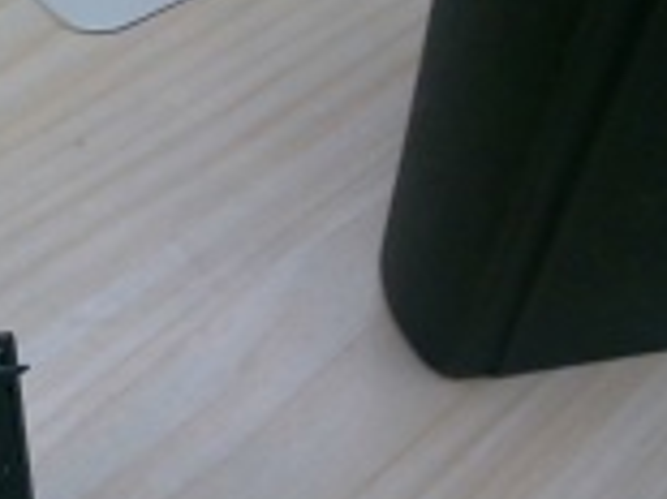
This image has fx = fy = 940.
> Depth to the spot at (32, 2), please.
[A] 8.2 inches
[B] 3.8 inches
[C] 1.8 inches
A
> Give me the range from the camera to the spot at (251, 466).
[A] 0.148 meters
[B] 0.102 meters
A
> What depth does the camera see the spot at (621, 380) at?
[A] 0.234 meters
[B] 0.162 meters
B
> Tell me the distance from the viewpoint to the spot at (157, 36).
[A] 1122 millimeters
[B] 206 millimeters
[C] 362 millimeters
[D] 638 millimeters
B
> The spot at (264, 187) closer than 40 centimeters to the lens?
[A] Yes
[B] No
A
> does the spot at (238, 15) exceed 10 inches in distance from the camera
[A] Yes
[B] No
B
